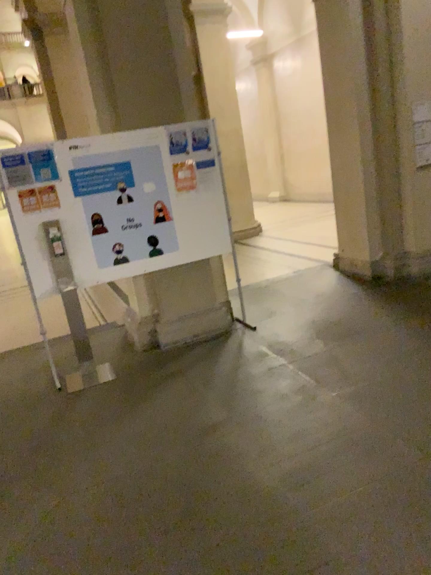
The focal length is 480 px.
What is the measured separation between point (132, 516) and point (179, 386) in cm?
135

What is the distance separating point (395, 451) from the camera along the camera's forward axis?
2447mm

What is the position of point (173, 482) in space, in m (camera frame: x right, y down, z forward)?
(-0.22, 1.06, 2.51)

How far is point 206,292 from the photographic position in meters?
4.57

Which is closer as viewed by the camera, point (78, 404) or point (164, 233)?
point (78, 404)

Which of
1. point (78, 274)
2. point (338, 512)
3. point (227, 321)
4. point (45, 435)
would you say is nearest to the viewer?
point (338, 512)

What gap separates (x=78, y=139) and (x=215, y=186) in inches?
49.3

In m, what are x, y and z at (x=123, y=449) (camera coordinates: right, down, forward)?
(-0.55, 1.02, 2.88)

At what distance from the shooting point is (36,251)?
3.84 meters

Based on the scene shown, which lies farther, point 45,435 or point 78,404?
point 78,404

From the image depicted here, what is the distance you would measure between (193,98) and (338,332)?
246 cm

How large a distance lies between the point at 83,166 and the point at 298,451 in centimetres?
272

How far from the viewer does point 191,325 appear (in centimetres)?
451

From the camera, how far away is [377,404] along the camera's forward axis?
9.50 ft

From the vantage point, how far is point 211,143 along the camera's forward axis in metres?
4.28

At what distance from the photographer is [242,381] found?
350 cm

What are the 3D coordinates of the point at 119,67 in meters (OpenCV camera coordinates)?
(-0.78, -1.75, 3.90)

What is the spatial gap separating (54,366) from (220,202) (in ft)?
7.05

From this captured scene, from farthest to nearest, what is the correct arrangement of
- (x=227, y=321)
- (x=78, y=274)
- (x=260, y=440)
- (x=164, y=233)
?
1. (x=227, y=321)
2. (x=164, y=233)
3. (x=78, y=274)
4. (x=260, y=440)

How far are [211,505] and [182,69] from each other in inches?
136

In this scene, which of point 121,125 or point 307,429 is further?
point 121,125

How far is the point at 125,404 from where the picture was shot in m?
3.45

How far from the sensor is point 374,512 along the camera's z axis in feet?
6.82
